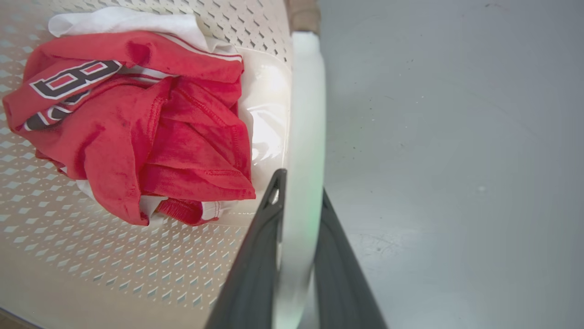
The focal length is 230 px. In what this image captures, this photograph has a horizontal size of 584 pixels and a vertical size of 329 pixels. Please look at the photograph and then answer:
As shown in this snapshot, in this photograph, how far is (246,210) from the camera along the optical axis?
0.855 feet

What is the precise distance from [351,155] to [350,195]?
0.153ft

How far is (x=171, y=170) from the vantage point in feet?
0.713

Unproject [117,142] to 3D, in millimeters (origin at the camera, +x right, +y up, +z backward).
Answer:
(-154, 17, -197)

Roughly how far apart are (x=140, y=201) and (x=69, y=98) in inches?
4.30

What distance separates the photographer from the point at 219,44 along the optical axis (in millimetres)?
207

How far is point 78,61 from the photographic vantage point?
19.1cm

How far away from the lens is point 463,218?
0.236m

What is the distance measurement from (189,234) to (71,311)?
104 mm

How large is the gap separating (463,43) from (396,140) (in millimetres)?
103

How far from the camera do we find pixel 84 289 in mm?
169

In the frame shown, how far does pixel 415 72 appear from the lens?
21.1 centimetres

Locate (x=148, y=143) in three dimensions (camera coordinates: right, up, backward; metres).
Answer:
(-0.128, 0.017, -0.202)

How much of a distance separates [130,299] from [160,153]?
0.121 meters

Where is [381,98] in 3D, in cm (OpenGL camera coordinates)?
(9.1, 6.3, -22.3)

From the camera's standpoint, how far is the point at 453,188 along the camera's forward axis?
0.756ft

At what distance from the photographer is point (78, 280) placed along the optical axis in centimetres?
17.4

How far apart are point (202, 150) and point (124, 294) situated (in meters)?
0.133
